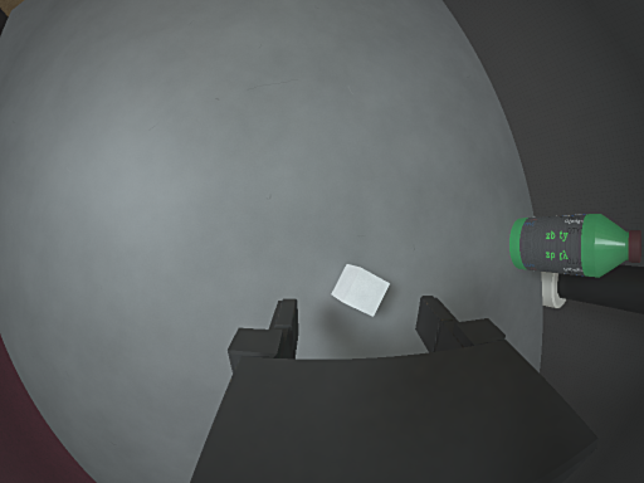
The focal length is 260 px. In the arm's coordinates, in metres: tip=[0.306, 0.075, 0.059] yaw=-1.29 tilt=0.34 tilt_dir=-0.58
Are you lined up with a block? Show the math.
Block: at (360, 289)
Spot straight below the gripper: (332, 297)
Gap right in the image ~ 0.011 m
Gap up in the image ~ 0.009 m
Image right, in the arm's axes = (cos(yaw), sin(yaw)) = (cos(-1.29), sin(-1.29)) = (0.277, -0.961)
Image up, in the arm's axes = (-sin(yaw), cos(yaw)) = (0.961, 0.277)
Move = gap right * image right + gap up * image up = 0.011 * (0.277, -0.961) + 0.009 * (0.961, 0.277) = (0.012, -0.008) m
Target = tip + move = (0.306, 0.075) + (0.012, -0.008) = (0.318, 0.067) m
Length of the move = sqrt(0.012**2 + (-0.008)**2) = 0.014 m
Lined up (within 0.02 m)? 0.014 < 0.02, so yes
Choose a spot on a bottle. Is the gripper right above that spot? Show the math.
Bottle: at (572, 244)
Spot straight below the gripper: (332, 297)
Gap right in the image ~ 0.217 m
Gap up in the image ~ 0.037 m
Image right, in the arm's axes = (cos(yaw), sin(yaw)) = (cos(-1.29), sin(-1.29)) = (0.277, -0.961)
Image up, in the arm's axes = (-sin(yaw), cos(yaw)) = (0.961, 0.277)
Move = gap right * image right + gap up * image up = 0.217 * (0.277, -0.961) + 0.037 * (0.961, 0.277) = (0.096, -0.198) m
Target = tip + move = (0.306, 0.075) + (0.096, -0.198) = (0.402, -0.123) m
Length of the move = sqrt(0.096**2 + (-0.198)**2) = 0.220 m
Lined up (within 0.02 m)? 0.220 >= 0.02, so no
